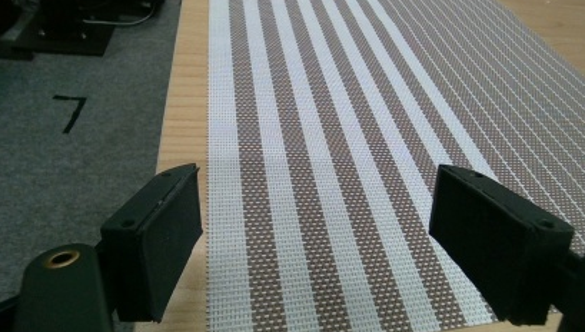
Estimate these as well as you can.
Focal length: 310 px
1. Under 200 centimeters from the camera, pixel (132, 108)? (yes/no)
Yes
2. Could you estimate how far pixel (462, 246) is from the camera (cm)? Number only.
8.5
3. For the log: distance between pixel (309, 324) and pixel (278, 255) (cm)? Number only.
2.7
